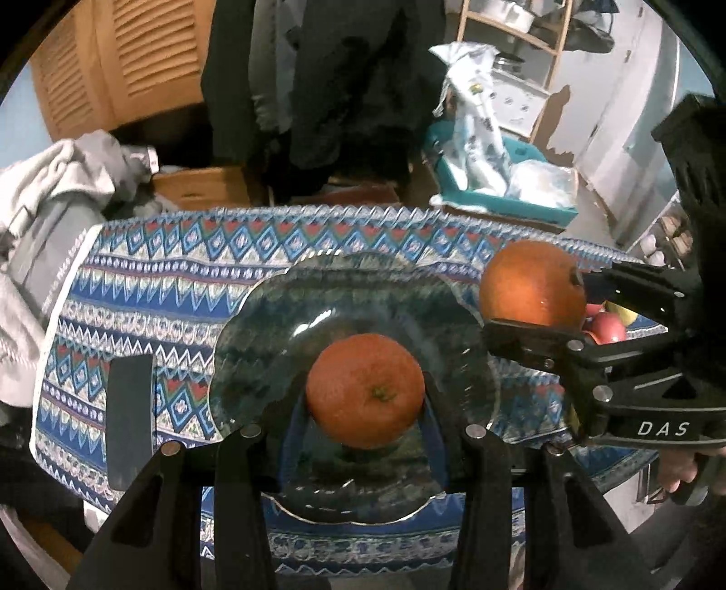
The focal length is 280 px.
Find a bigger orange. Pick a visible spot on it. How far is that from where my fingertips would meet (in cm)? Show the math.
Where the fingertips would meet: at (360, 378), depth ≈ 13.1 cm
Bigger orange: at (364, 392), depth ≈ 8.6 cm
Forward = object depth − fingertip depth = 8.6 − 13.1 = -4.5 cm
Right of the fingertips ≈ 0.1 cm
Down from the fingertips ≈ -0.7 cm
Distance = √(forward² + right² + down²) = √((-4.5)² + 0.1² + (-0.7)²) = 4.6 cm
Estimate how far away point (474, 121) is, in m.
0.41
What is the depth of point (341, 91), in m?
0.37
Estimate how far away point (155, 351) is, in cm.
25.2
